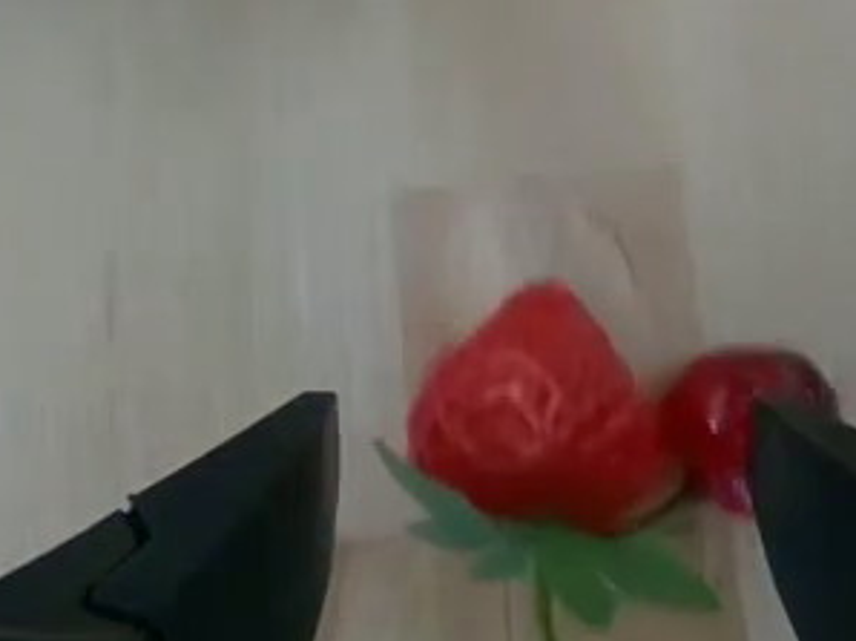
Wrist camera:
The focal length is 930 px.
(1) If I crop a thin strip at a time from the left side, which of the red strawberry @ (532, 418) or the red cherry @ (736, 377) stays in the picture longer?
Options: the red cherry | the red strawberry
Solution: the red cherry
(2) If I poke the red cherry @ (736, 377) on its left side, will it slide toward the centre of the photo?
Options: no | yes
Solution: no
